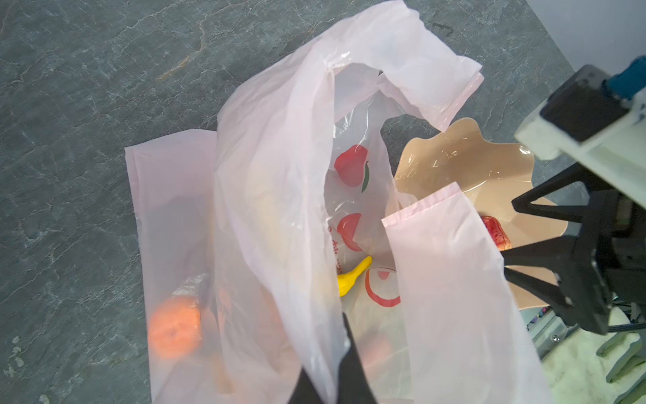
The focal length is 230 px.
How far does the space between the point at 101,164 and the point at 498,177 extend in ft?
1.772

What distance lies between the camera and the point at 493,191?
342 millimetres

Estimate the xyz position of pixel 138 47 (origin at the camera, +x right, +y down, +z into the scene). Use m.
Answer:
(-0.264, -0.199, 0.317)

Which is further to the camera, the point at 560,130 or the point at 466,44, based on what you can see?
the point at 466,44

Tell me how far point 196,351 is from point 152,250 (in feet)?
0.404

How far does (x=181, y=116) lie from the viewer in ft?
1.017

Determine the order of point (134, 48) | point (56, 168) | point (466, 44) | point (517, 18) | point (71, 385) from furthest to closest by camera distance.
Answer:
point (517, 18), point (466, 44), point (134, 48), point (56, 168), point (71, 385)

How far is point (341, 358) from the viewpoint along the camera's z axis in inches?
2.81

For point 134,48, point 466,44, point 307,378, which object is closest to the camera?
point 307,378

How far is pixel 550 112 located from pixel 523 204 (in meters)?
0.131

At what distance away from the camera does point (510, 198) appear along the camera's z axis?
0.333m

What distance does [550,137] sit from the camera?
152mm

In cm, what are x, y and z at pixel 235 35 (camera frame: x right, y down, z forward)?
(-13.9, -23.3, 34.5)

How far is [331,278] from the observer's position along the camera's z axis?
0.082 m

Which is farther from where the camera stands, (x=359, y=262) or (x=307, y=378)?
(x=359, y=262)

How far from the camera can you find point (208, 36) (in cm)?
33.7

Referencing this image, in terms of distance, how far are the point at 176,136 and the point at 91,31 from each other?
183 mm

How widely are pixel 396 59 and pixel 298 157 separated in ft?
0.295

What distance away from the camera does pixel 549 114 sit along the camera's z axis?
0.148 metres

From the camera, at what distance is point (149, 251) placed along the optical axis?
0.274 metres

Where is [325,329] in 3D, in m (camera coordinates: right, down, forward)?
(0.000, 0.040, 0.074)

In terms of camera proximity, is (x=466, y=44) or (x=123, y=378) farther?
(x=466, y=44)

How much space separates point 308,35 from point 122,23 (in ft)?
0.867
